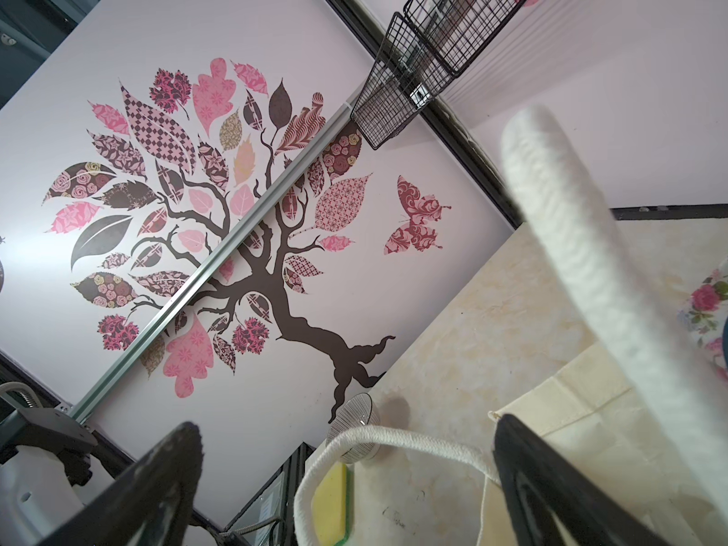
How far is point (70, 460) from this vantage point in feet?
0.915

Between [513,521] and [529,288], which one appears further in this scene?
[529,288]

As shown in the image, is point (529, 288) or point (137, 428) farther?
point (137, 428)

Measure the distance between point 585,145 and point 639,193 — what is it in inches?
4.08

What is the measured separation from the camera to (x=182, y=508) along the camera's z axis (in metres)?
0.084

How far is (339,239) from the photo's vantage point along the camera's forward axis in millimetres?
710

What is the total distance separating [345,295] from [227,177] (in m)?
0.361

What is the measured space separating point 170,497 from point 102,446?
2.777ft

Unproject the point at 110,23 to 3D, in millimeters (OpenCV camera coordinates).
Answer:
(-515, -472, 577)

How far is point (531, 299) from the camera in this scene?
517 mm

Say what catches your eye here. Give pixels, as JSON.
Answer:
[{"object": "rope handle", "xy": [586, 265]}]

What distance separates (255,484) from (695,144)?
990mm

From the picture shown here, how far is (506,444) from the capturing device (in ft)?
0.305

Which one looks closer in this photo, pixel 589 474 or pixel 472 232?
pixel 589 474

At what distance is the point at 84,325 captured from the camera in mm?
646

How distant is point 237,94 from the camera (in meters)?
0.633

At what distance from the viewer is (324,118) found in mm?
666

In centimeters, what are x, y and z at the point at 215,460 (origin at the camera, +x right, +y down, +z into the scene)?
(-35.8, 41.9, 73.1)
